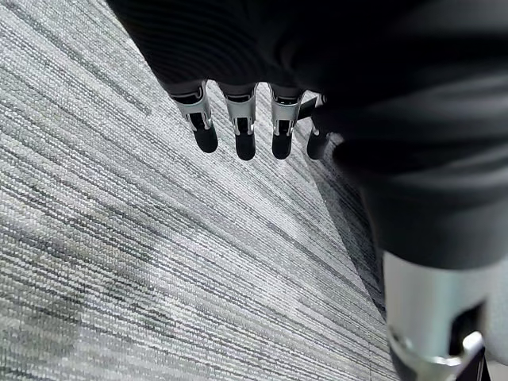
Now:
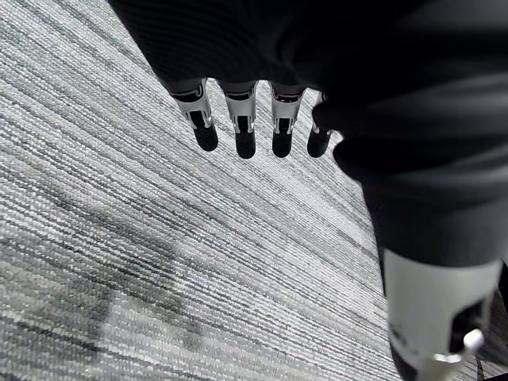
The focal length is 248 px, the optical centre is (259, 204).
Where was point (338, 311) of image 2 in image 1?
[250, 307]
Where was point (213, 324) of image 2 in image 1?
[67, 318]
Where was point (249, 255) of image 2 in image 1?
[139, 243]
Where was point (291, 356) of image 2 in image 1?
[174, 355]
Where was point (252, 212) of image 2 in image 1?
[153, 196]
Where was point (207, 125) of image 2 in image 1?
on the gripper
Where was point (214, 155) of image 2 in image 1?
[112, 128]
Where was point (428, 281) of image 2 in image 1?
on the gripper
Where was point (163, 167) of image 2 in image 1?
[31, 135]
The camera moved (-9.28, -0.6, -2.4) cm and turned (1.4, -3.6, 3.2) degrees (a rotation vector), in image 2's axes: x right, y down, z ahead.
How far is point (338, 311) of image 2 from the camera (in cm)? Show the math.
Match in image 1: (250, 307)
Lens distortion: small
Corrected for the turn = (250, 307) rotated by (-1.4, 3.6, -3.2) degrees = (272, 314)
Parallax in x = 272 - 338 = -66 px
Pixels from centre = 272 - 259 = 13 px
Depth = (focal length * move right - pixels from centre * move ahead) / parallax = (248 * (-9.28) - 13 * (-2.4)) / (-66) = (-2301.44 - (-31.2)) / (-66) = -2270.24 / (-66) = 34.4 cm
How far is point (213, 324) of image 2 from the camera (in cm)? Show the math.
Match in image 1: (67, 318)
Lens distortion: small
Corrected for the turn = (67, 318) rotated by (-1.4, 3.6, -3.2) degrees = (95, 330)
Parallax in x = 95 - 213 = -118 px
Pixels from centre = 95 - 259 = -164 px
Depth = (focal length * move right - pixels from centre * move ahead) / parallax = (248 * (-9.28) - (-164) * (-2.4)) / (-118) = (-2301.44 - 393.6) / (-118) = -2695.04 / (-118) = 22.8 cm
